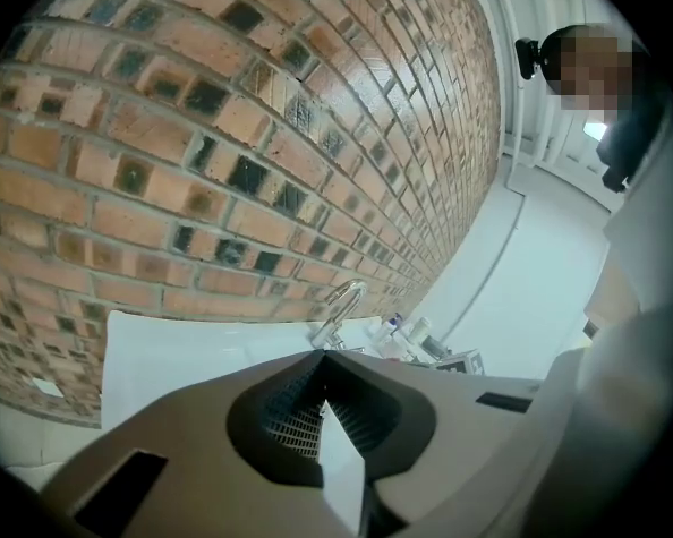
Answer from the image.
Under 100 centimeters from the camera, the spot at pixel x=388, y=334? yes
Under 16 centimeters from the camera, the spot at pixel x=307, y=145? no
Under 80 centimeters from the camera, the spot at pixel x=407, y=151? yes
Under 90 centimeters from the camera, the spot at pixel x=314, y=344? yes
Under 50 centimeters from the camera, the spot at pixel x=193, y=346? yes
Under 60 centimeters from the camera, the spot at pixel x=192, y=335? yes
